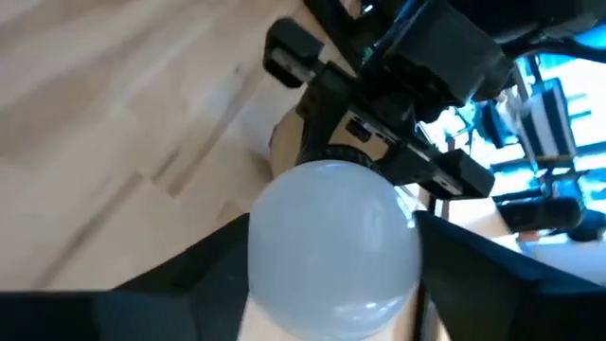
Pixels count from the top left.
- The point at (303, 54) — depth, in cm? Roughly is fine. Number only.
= 19
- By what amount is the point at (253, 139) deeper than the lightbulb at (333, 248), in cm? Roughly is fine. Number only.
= 28
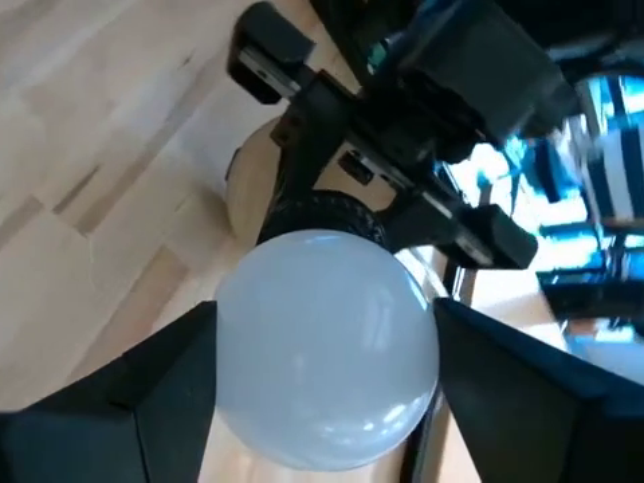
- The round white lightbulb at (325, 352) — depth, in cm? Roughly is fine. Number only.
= 9
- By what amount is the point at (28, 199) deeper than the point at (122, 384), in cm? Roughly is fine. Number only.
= 19
